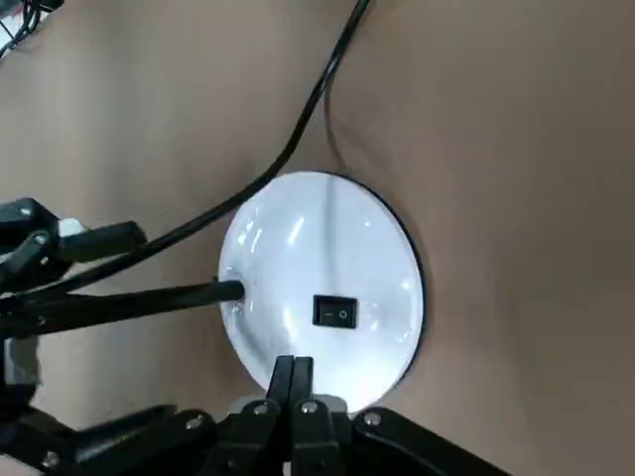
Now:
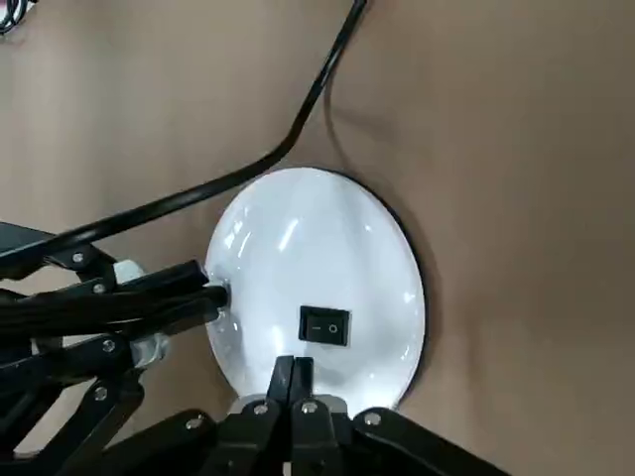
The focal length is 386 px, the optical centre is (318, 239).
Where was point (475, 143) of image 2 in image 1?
[465, 146]
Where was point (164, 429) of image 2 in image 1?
on the gripper
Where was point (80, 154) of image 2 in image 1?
[95, 156]
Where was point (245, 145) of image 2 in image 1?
[254, 148]
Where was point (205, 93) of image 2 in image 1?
[215, 99]
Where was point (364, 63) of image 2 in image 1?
[364, 73]
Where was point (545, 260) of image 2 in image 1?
[527, 251]
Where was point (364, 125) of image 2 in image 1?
[364, 130]
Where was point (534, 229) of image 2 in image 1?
[517, 224]
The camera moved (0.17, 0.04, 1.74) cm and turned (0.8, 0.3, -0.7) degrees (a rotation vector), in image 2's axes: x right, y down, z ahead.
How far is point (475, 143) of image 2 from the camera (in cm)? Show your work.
Same point in image 1: (465, 146)
Lens distortion: small
Corrected for the turn = (465, 146) rotated by (-0.8, -0.3, 0.7) degrees = (463, 154)
Shift in x = 463 − 475 = -12 px
Pixels from centre = 463 − 318 = 145 px
Depth = (focal length × move right − pixels from centre × move ahead) ÷ shift = (386 × 0.17 − 145 × 1.74) ÷ (-12) = (65.62 − 252.3) ÷ (-12) = -186.68 ÷ (-12) = 15.6 cm
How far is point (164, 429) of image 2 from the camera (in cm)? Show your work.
Same point in image 1: it moves with the camera, so can't triangulate
Estimated depth ≈ 10.0 cm
